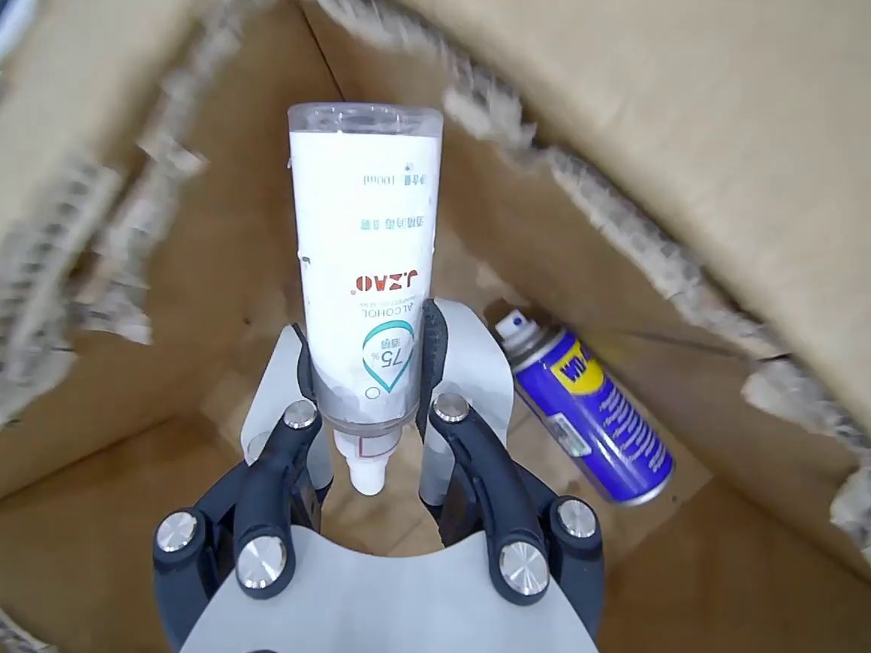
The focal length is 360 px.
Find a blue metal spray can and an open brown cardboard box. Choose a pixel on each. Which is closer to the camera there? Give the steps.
Blue metal spray can: pixel (585, 416), depth ≈ 18.0 cm
Open brown cardboard box: pixel (623, 85), depth ≈ 6.3 cm
Comparison: 6.3 < 18.0
Answer: open brown cardboard box
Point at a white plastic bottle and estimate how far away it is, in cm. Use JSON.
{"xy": [363, 235], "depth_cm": 9.0}
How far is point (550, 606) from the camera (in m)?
0.06
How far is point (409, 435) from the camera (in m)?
0.24
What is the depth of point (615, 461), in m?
0.18
